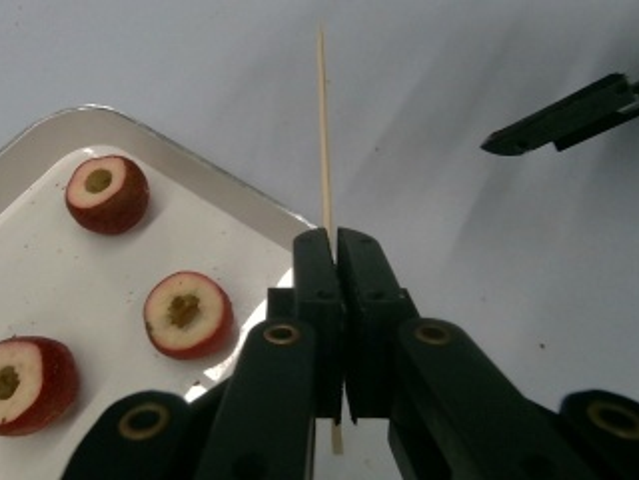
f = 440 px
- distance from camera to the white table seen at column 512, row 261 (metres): 0.178
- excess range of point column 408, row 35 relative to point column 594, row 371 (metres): 0.075
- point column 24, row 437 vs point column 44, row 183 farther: point column 44, row 183
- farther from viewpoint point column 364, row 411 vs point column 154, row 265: point column 154, row 265
